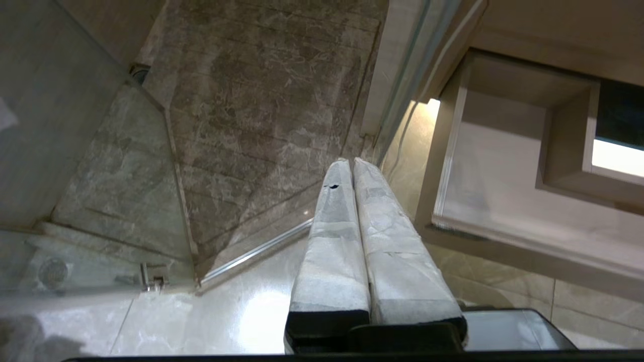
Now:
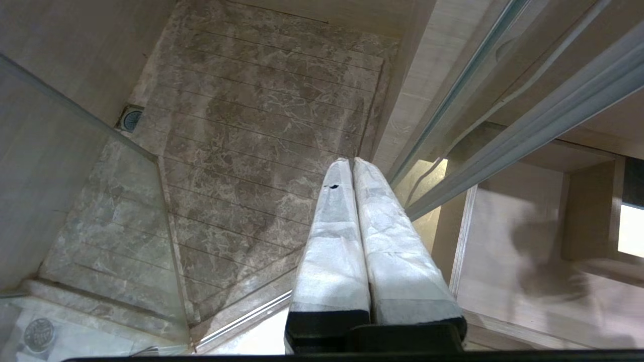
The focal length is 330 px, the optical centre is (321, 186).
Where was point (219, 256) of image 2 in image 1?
[222, 200]
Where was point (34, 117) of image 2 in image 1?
[53, 31]
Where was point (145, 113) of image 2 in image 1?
[152, 71]
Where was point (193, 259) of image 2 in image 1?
[198, 203]
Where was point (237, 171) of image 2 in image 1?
[240, 122]
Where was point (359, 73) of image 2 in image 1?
[356, 33]
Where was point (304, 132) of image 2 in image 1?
[304, 87]
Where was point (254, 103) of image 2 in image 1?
[256, 61]
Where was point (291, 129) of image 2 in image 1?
[291, 84]
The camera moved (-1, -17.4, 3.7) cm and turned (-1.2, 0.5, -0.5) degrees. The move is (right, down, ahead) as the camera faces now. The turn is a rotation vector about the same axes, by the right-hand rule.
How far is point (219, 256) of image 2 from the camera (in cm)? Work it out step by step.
Match in image 1: (222, 200)
Lens distortion: small
Corrected for the turn = (222, 200) rotated by (1.2, -0.5, 0.5) degrees = (219, 192)
Shift in y = 192 − 256 = -64 px
Pixels from centre = 192 − 186 = 6 px
Depth = (focal length × move down − pixels from centre × move ahead) ÷ shift = (330 × (-17.4) − 6 × 3.7) ÷ (-64) = (-5742 − 22.2) ÷ (-64) = -5764.2 ÷ (-64) = 90.1 cm
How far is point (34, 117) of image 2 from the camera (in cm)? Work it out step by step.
Match in image 1: (53, 31)
Lens distortion: small
Corrected for the turn = (53, 31) rotated by (1.2, -0.5, 0.5) degrees = (47, 19)
Shift in y = 19 − 117 = -98 px
Pixels from centre = 19 − 186 = -167 px
Depth = (focal length × move down − pixels from centre × move ahead) ÷ shift = (330 × (-17.4) − (-167) × 3.7) ÷ (-98) = (-5742 − (-617.9)) ÷ (-98) = -5124.1 ÷ (-98) = 52.3 cm
